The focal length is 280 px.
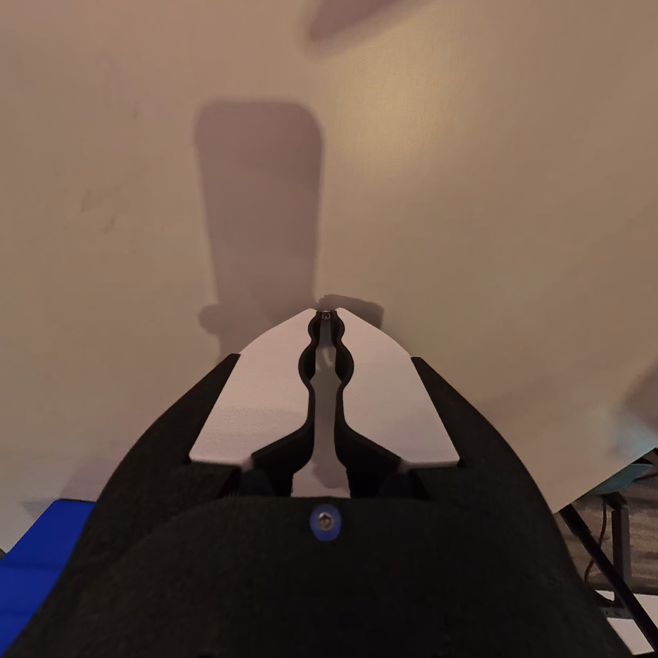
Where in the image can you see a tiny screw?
[325, 316]

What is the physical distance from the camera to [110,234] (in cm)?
12.4

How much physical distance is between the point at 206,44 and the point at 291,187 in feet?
0.161

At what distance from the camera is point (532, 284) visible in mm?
139

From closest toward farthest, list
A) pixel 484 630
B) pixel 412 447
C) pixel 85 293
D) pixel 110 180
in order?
1. pixel 484 630
2. pixel 412 447
3. pixel 110 180
4. pixel 85 293

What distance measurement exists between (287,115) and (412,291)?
9.1cm

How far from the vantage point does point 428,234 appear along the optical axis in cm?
12.5

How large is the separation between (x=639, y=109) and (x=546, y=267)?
6.0 centimetres

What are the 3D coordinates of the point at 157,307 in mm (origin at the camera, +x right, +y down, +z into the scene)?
(-90, -11, 145)

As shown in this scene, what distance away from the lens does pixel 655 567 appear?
91.68 inches

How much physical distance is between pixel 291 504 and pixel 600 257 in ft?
0.560

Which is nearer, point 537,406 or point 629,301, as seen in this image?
point 629,301

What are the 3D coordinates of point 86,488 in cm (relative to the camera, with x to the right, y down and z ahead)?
(-21.8, 14.4, 24.9)

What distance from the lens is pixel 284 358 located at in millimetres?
94

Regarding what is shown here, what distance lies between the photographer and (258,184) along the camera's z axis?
114 millimetres

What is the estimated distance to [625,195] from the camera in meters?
0.116

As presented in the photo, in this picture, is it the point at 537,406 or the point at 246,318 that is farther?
the point at 537,406

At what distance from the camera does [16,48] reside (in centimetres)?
9.1
